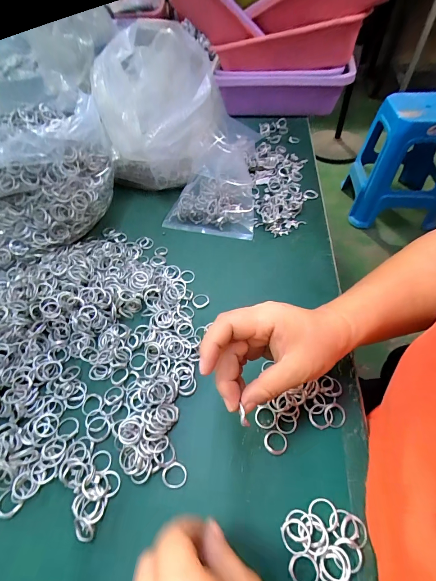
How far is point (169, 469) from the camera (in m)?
0.27
